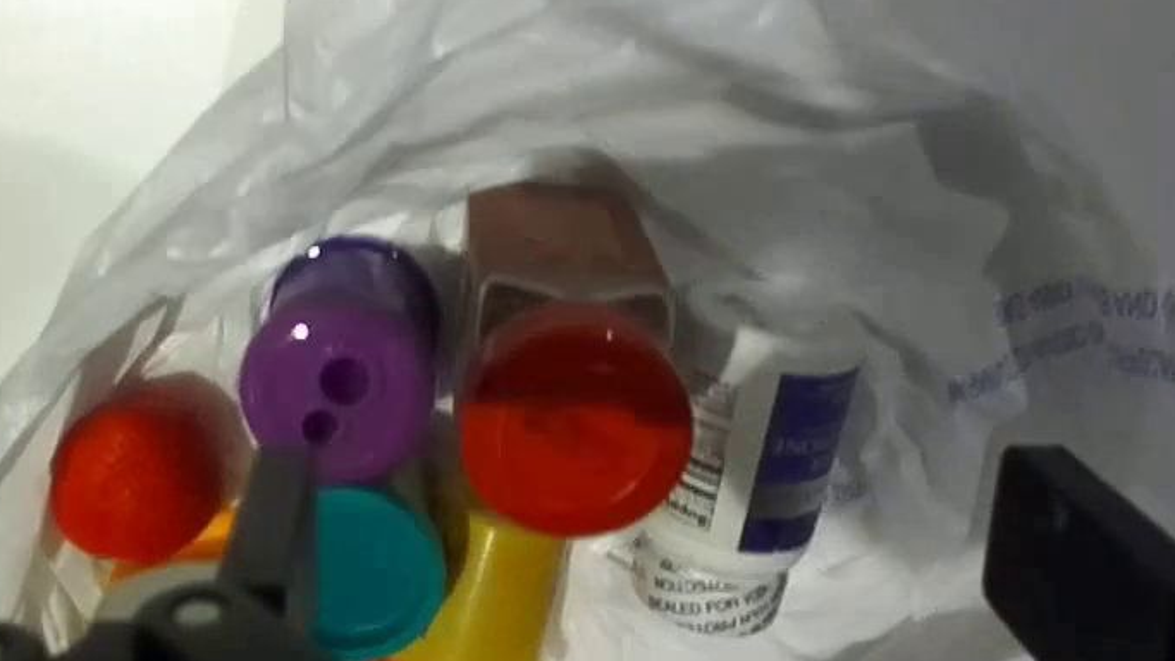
[request] If you kept only the pixel columns with index below width / 2, would the red ball at [140, 475] still be visible? Answer in JSON.
[reply] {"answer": "yes"}
[request] Passing an item from the spot of the red ball at [140, 475] to the spot of the white bottle at [756, 451], which image direction does it move: right or left? Answer in JSON.
[reply] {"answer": "right"}
